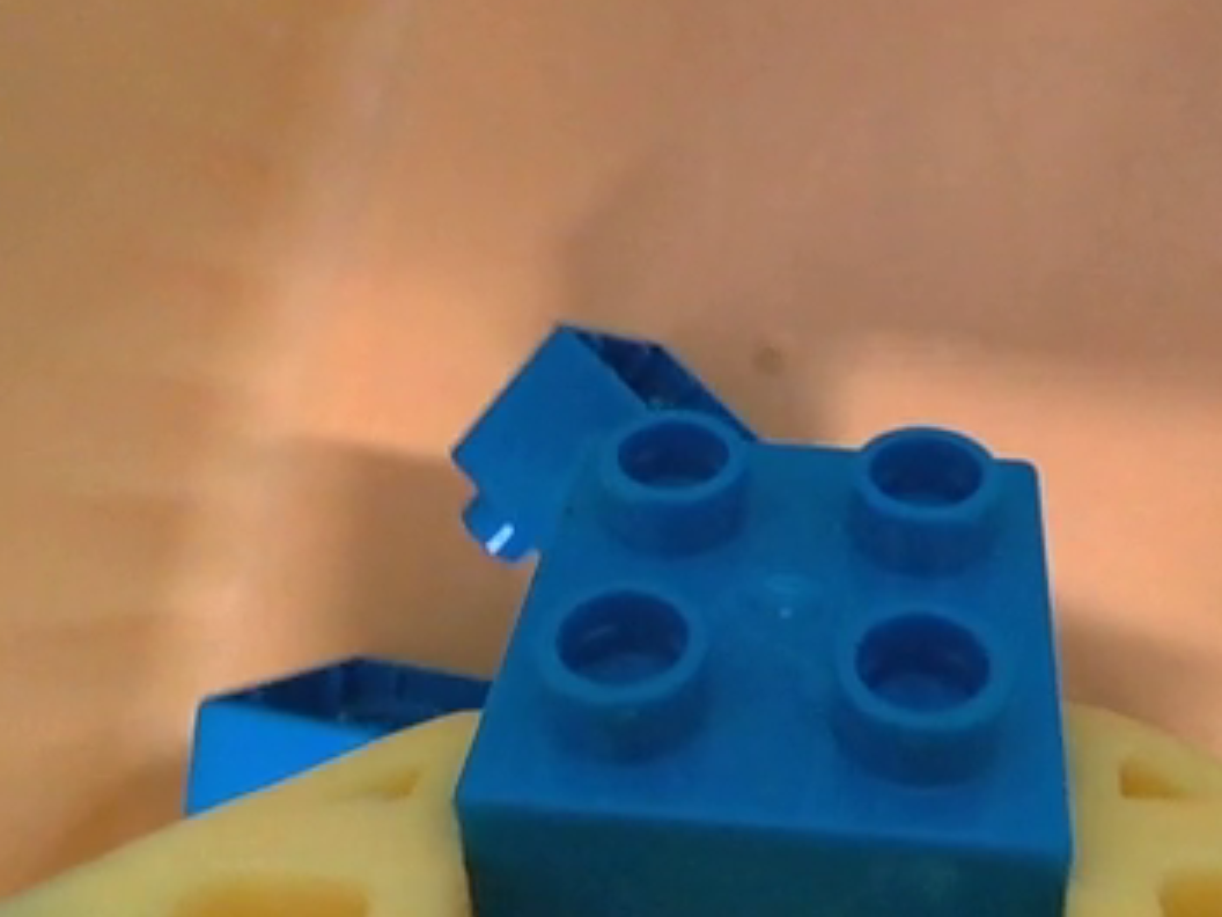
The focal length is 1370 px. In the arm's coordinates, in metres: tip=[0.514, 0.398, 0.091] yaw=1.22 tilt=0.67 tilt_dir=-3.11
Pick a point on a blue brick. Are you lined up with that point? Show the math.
Blue brick: pixel (762, 793)
Going straight down, the gripper lands at: (766, 794)
Gap right in the image ≈ 0.007 m
Gap up in the image ≈ 0.006 m
Image right, in the arm's axes = (cos(yaw), sin(yaw)) = (cos(1.22), sin(1.22)) = (0.344, 0.939)
Image up, in the arm's axes = (-sin(yaw), cos(yaw)) = (-0.939, 0.344)
Move = gap right × image right + gap up × image up = 0.007 × (0.344, 0.939) + 0.006 × (-0.939, 0.344) = (-0.003, 0.009) m
Goal = tip + move = (0.514, 0.398) + (-0.003, 0.009) = (0.511, 0.407) m
Distance to move = √((-0.003)² + 0.009²) = 0.009 m
Lined up (within 0.02 m)? 0.009 < 0.02, so yes
